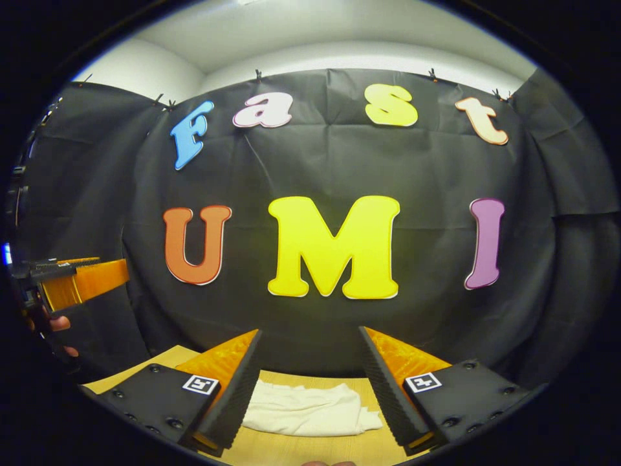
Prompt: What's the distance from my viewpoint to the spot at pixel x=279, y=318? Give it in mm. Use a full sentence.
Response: The z-distance from the camera to the spot at pixel x=279, y=318 is 560 millimetres.

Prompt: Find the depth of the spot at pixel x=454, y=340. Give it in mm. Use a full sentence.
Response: Along the camera's viewing axis, the spot at pixel x=454, y=340 is 452 millimetres out.

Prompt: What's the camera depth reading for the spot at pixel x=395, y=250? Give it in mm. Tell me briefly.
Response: The depth of the spot at pixel x=395, y=250 is 506 millimetres.

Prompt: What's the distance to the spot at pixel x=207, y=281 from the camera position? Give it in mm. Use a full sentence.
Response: From the look of it, the spot at pixel x=207, y=281 is 620 millimetres from the camera.

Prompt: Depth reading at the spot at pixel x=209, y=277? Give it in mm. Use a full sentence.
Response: From the look of it, the spot at pixel x=209, y=277 is 619 millimetres from the camera.

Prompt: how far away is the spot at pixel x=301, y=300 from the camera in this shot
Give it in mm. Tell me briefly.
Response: The spot at pixel x=301, y=300 sits 550 millimetres from the camera.

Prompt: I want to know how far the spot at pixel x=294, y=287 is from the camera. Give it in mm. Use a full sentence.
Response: The camera is separated from the spot at pixel x=294, y=287 by 557 millimetres.

